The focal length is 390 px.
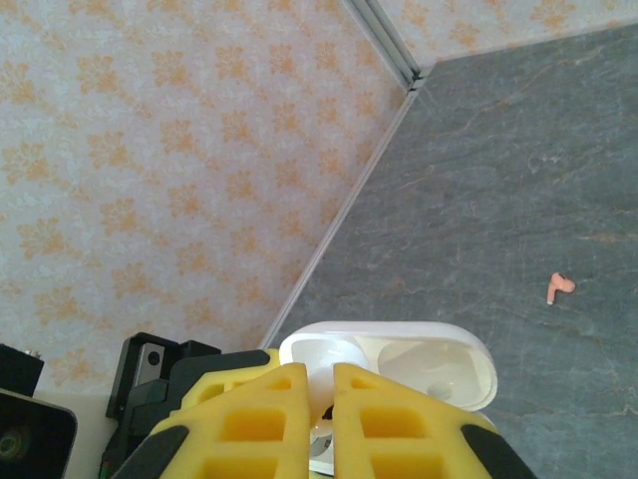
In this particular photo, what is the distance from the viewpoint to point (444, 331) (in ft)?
0.320

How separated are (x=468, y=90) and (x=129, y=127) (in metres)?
0.529

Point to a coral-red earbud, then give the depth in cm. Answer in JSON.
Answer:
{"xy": [560, 286], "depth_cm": 38.5}

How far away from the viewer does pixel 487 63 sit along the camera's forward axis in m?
0.645

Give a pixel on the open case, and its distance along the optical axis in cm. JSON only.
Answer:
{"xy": [438, 354], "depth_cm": 10.2}

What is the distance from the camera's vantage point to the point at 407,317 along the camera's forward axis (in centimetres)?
49.4

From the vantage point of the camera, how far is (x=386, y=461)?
0.056 m

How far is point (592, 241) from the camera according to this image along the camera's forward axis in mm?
396

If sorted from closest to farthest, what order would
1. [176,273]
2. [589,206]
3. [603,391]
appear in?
[603,391] → [589,206] → [176,273]

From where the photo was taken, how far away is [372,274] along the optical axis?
57.0 cm

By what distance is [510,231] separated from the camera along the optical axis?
0.461 meters

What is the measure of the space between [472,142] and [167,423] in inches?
23.39

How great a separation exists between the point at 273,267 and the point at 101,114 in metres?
0.365

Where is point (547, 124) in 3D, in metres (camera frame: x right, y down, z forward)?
(0.294, -0.146, 0.506)

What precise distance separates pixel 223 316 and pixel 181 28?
1.498 ft

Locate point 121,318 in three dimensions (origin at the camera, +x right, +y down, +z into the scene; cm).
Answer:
(-30.2, 12.3, 57.9)

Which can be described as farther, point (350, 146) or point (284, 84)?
point (350, 146)

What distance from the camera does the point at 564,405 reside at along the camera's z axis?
1.120ft
